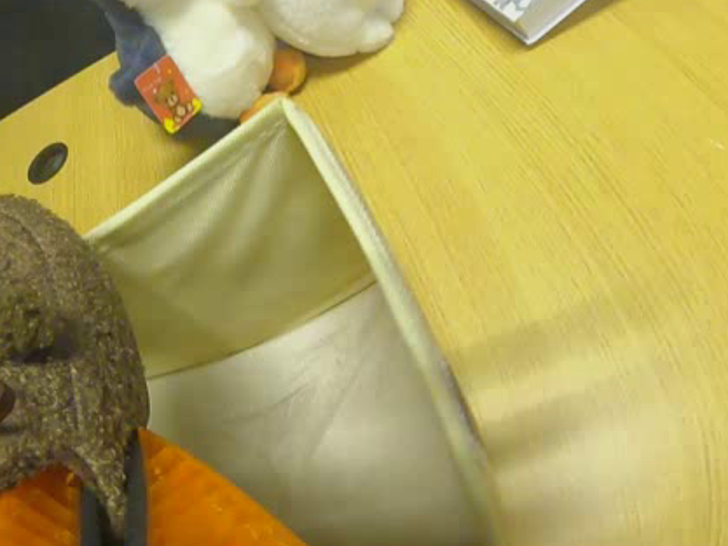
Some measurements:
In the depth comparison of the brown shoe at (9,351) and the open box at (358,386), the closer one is the brown shoe.
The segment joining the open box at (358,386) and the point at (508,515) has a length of 116 mm.
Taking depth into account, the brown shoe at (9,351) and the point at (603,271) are 299 mm apart.
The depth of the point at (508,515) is 263 mm.
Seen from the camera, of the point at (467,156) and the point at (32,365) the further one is the point at (467,156).
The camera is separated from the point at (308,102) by 444 mm.
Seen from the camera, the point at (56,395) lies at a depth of 114 mm.
